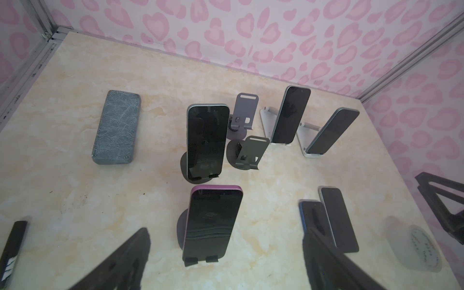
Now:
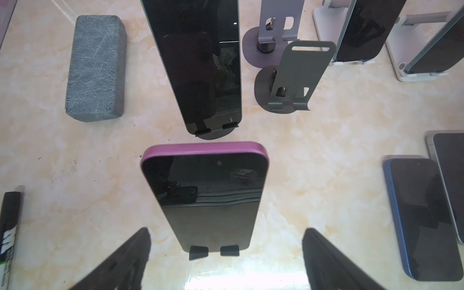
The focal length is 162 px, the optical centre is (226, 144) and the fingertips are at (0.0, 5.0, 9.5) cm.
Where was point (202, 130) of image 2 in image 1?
[196, 177]
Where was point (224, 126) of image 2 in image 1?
[209, 176]
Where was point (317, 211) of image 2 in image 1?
[264, 235]
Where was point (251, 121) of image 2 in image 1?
[224, 173]
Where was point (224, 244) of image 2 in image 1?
[208, 255]
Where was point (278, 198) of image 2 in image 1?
[240, 226]
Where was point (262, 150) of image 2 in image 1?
[241, 190]
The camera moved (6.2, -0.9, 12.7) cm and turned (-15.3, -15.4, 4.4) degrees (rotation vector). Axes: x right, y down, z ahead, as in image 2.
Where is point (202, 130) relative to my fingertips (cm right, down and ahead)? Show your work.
In image 1: (196, 177)
Lens distortion: small
Corrected for the turn = (196, 177) rotated by (15.3, 15.4, -4.4) degrees = (241, 133)
Parallax in x = 241 - 202 = 39 px
Pixels from centre = 241 - 226 = 15 px
Depth = (focal length · move right - pixels from centre · move ahead) / parallax = (162 · 6.2 - 15 · 12.7) / 39 = (1004.4 - 190.5) / 39 = 813.9 / 39 = 20.9 cm
Right of the camera = (x - centre x) · depth / focal length = (202 - 226) · 20.9 / 162 = -3.1 cm
Down from the camera = (y - centre y) · depth / focal length = (130 - 144) · 20.9 / 162 = -1.8 cm
From the fingertips = (right, down, depth) - fingertips = (-3.1, -1.8, 20.9) - (0.0, 5.0, 9.5) = (-3.1, -6.8, 11.4) cm
Would the fingertips close on that exact spot? no
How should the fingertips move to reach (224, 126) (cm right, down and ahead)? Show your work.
In image 1: (209, 176)
Lens distortion: small
Corrected for the turn = (209, 176) rotated by (15.3, 15.4, -4.4) degrees = (254, 132)
Parallax in x = 254 - 224 = 30 px
Pixels from centre = 254 - 226 = 28 px
Depth = (focal length · move right - pixels from centre · move ahead) / parallax = (162 · 6.2 - 28 · 12.7) / 30 = (1004.4 - 355.6) / 30 = 648.8 / 30 = 21.6 cm
Right of the camera ≈ -0.3 cm
Down from the camera ≈ -2.2 cm
From the fingertips = (right, down, depth) - fingertips = (-0.3, -2.2, 21.6) - (0.0, 5.0, 9.5) = (-0.3, -7.2, 12.1) cm
Would the fingertips close on that exact spot? no
